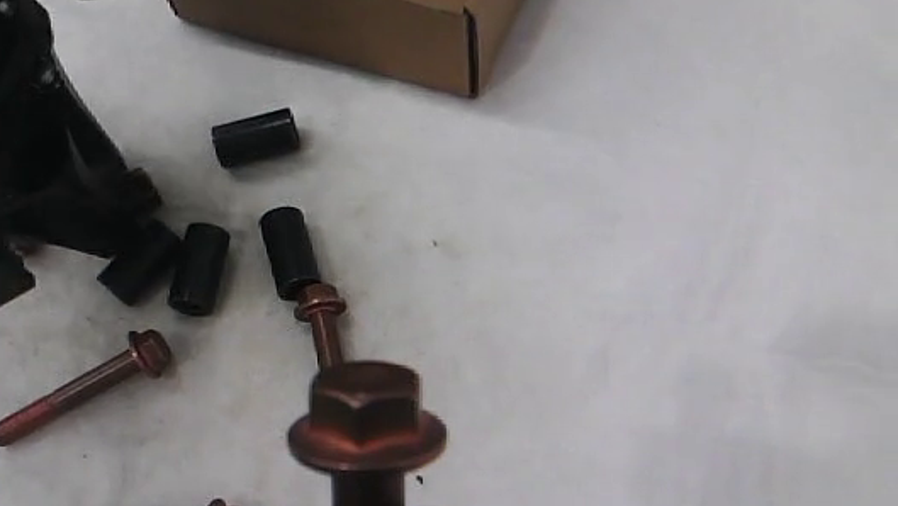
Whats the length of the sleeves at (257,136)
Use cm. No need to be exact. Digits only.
3

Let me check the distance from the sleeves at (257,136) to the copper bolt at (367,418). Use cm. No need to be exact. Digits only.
24

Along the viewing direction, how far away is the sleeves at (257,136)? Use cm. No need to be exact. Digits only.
31

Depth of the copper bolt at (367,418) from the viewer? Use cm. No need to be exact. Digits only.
9

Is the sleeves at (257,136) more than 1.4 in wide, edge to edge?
no

